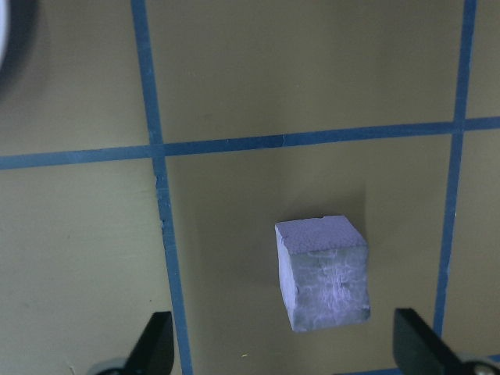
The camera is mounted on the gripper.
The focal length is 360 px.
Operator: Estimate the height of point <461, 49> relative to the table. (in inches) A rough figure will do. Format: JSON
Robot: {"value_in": 0}
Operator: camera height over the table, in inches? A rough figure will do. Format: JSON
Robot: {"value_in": 10}
